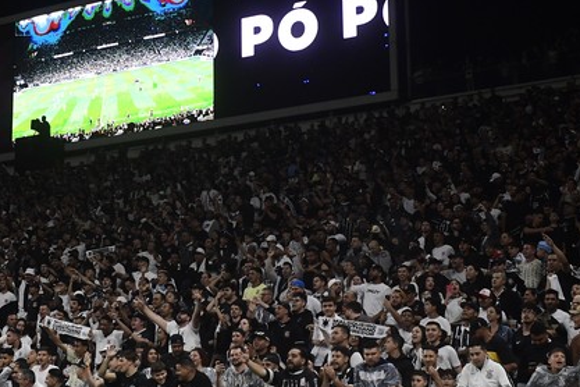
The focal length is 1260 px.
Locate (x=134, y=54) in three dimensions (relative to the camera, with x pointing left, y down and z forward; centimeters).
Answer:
(357, -317, 2883)

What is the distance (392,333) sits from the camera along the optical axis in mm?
13708

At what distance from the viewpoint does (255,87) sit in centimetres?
2668

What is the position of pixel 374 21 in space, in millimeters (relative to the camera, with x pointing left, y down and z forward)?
(-1706, -3461, 25477)

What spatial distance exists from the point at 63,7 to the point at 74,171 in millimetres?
4486

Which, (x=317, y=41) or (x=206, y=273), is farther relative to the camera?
(x=317, y=41)

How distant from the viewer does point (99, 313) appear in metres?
18.5

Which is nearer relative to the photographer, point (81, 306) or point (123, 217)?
point (81, 306)

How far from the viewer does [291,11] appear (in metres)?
26.5

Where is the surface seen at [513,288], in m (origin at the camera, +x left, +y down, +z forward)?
(-2.70, 1.15, 15.34)

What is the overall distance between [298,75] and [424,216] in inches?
317

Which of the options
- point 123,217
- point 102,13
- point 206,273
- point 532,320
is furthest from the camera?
point 102,13

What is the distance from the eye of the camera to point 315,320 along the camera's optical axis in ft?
52.5

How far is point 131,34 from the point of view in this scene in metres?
28.9

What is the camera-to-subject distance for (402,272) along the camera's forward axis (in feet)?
53.4

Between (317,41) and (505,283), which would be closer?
(505,283)

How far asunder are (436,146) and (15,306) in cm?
771

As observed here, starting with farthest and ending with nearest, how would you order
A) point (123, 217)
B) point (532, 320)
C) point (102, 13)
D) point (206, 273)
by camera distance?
point (102, 13), point (123, 217), point (206, 273), point (532, 320)

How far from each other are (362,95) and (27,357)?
33.4 ft

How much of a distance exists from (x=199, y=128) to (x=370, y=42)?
14.3 ft

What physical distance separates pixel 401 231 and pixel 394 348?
5252 millimetres

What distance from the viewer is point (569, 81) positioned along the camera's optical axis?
24076mm

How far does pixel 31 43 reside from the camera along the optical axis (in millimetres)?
30824
